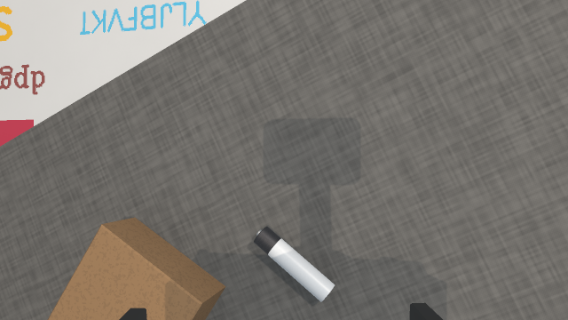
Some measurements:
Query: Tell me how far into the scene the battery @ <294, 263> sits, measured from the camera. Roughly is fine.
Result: Somewhere near 21 centimetres.
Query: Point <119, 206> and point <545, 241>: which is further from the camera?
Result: Point <119, 206> sits farther back.
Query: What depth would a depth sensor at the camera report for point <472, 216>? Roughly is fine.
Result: It's roughly 20 centimetres from the lens.
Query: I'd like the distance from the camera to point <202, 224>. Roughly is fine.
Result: I'd estimate 23 centimetres.
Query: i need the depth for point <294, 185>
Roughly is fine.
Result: Roughly 22 centimetres from the viewpoint.
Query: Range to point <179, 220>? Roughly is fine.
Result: Somewhere near 24 centimetres.
